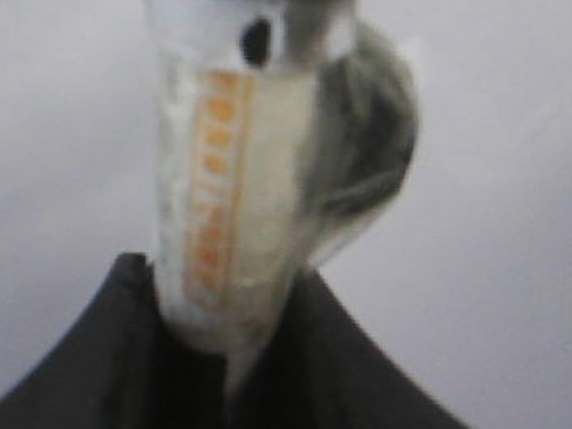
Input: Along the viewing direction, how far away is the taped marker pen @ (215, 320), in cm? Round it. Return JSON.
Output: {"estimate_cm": 10}
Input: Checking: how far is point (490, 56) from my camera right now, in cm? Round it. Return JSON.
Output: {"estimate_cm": 23}
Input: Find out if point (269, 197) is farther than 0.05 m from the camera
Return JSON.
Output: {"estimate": true}
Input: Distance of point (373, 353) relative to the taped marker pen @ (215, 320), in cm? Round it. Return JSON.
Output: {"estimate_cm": 2}
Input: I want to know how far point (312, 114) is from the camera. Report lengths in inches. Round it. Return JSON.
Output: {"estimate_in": 3}
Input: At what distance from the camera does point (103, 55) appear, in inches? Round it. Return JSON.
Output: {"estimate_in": 8}
